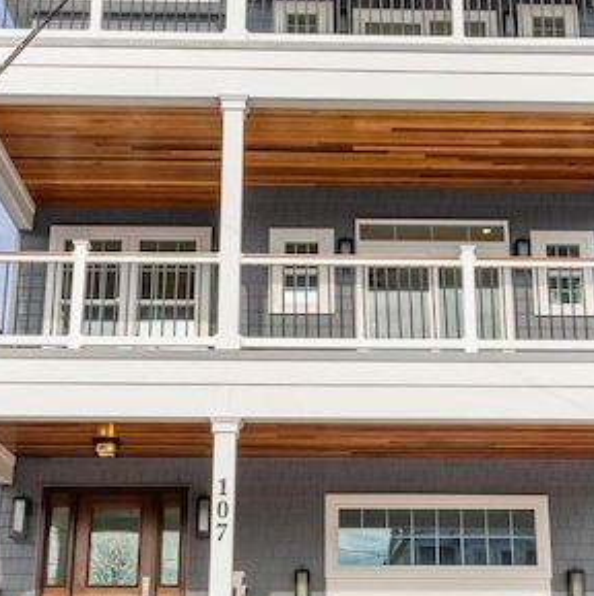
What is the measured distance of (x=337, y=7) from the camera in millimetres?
11531

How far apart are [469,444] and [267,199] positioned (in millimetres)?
3278

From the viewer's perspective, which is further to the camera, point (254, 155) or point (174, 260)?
point (254, 155)

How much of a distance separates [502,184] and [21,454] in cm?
559

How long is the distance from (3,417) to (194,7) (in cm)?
534

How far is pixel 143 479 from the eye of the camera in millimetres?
10507

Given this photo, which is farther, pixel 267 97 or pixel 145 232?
pixel 145 232

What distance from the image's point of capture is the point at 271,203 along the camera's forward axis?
1111cm

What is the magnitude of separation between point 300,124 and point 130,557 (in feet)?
14.8

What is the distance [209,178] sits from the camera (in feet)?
35.0

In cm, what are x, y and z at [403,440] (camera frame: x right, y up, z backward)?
(97, -130, -972)

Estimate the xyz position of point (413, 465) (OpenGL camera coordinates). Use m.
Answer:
(1.15, -1.65, -10.51)

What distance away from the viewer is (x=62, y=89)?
911cm

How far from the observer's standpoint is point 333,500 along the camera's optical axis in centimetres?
1038

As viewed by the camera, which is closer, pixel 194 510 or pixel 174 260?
pixel 174 260

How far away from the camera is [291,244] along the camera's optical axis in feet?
36.1

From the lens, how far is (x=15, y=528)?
10262mm

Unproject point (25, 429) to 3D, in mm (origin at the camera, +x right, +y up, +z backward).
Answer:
(-2416, -1176, -9529)

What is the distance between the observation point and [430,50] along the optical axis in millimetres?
9301

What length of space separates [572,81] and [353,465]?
13.7 feet

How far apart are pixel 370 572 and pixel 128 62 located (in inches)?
205
